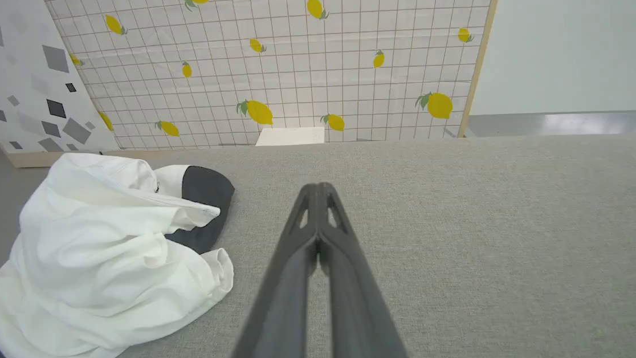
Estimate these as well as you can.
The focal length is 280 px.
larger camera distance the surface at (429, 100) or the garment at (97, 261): the surface at (429, 100)
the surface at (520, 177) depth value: 33.7 cm
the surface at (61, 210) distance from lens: 21.2 cm
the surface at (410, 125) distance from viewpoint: 90.0 cm
